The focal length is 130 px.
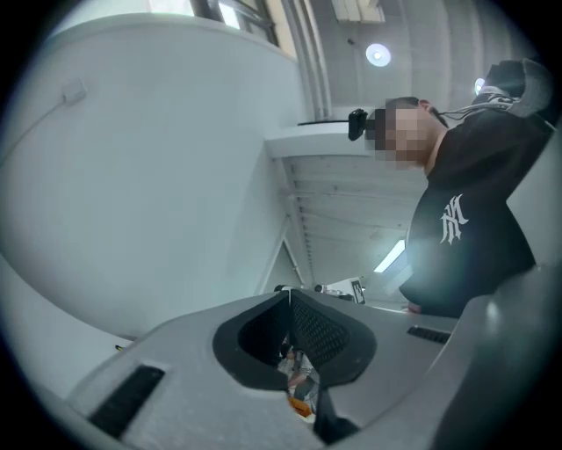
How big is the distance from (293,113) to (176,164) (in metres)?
2.044

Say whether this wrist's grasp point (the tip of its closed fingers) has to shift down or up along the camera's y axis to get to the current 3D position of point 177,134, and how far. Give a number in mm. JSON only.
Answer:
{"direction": "up", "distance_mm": 539}

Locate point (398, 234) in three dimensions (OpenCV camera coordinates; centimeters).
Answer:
(184.5, 15.2, 175.5)

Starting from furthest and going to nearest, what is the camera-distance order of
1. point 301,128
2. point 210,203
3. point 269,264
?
1. point 269,264
2. point 301,128
3. point 210,203

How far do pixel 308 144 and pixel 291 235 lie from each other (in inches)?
61.90

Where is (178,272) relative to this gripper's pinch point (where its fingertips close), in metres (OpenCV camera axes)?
(-0.626, 0.228, 0.518)

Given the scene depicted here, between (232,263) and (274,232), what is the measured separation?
782 millimetres

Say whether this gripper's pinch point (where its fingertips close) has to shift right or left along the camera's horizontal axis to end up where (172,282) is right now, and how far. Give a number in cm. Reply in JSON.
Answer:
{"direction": "left", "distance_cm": 65.0}

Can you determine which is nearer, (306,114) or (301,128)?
(301,128)

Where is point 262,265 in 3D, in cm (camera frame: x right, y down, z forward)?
(-26.2, 50.5, 157.3)

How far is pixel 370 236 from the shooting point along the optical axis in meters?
2.002

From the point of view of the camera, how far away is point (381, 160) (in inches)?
45.53

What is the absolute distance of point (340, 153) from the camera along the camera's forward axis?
1.051m

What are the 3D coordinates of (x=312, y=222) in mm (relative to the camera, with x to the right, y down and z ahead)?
(488, -37, 2286)

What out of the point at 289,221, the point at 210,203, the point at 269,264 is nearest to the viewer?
the point at 210,203

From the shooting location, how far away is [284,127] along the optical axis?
1527 millimetres

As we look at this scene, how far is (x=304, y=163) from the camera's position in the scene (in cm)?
151.8

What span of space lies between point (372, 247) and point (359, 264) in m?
0.737

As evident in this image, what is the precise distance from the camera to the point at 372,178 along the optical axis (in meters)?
1.340

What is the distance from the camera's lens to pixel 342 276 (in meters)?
3.523

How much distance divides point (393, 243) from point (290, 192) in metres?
1.988

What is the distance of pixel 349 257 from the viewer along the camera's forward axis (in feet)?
8.703

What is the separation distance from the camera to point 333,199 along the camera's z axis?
1.765 m

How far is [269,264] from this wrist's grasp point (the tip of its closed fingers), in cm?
163.7

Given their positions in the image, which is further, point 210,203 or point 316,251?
point 316,251

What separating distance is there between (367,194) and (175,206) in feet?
6.277
